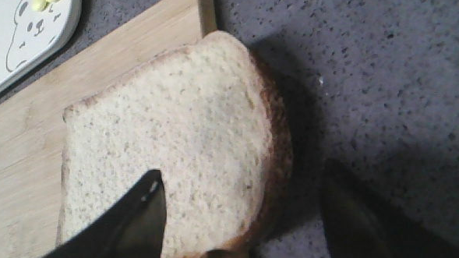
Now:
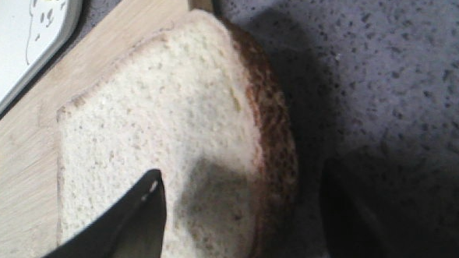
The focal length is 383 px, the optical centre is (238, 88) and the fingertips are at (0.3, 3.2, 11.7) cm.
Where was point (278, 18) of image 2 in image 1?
[275, 45]
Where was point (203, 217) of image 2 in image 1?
[217, 189]
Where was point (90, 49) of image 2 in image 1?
[94, 58]
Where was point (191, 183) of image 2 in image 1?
[208, 164]
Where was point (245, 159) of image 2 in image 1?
[258, 143]
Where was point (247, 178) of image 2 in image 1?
[258, 157]
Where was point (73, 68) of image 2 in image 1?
[72, 75]
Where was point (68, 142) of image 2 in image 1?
[75, 136]
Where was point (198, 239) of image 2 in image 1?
[212, 206]
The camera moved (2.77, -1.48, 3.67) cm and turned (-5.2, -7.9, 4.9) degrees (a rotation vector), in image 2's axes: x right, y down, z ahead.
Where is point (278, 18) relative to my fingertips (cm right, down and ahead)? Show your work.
In image 1: (275, 45)
Lens distortion: small
With the camera's turn undone = (275, 45) rotated by (5.2, 7.9, -4.9) degrees = (325, 2)
Shift in x = 325 − 278 = 47 px
Pixels from centre = 325 − 238 = 87 px
Depth = (focal length × move right − pixels from centre × move ahead) ÷ shift = (383 × 2.77 − 87 × 3.67) ÷ 47 = (1060.91 − 319.29) ÷ 47 = 741.62 ÷ 47 = 15.8 cm
Right of the camera = (x − centre x) × depth ÷ focal length = (278 − 238) × 15.8 ÷ 383 = 1.7 cm
Down from the camera = (y − centre y) × depth ÷ focal length = (18 − 88) × 15.8 ÷ 383 = -2.9 cm
Offset = (right, down, depth) − fingertips = (1.7, -2.9, 15.8) − (0.3, 3.2, 11.7) = (1.4, -6.1, 4.1) cm
Between the fingers? no
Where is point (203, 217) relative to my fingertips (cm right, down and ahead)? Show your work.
In image 1: (217, 189)
Lens distortion: small
With the camera's turn undone = (217, 189) rotated by (5.2, 7.9, -4.9) degrees = (277, 152)
Shift in x = 277 − 203 = 74 px
Pixels from centre = 277 − 238 = 39 px
Depth = (focal length × move right − pixels from centre × move ahead) ÷ shift = (383 × 2.77 − 39 × 3.67) ÷ 74 = (1060.91 − 143.13) ÷ 74 = 917.78 ÷ 74 = 12.4 cm
Right of the camera = (x − centre x) × depth ÷ focal length = (203 − 238) × 12.4 ÷ 383 = -1.1 cm
Down from the camera = (y − centre y) × depth ÷ focal length = (217 − 88) × 12.4 ÷ 383 = 4.2 cm
Offset = (right, down, depth) − fingertips = (-1.1, 4.2, 12.4) − (0.3, 3.2, 11.7) = (-1.4, 1.0, 0.7) cm
Between the fingers? maybe
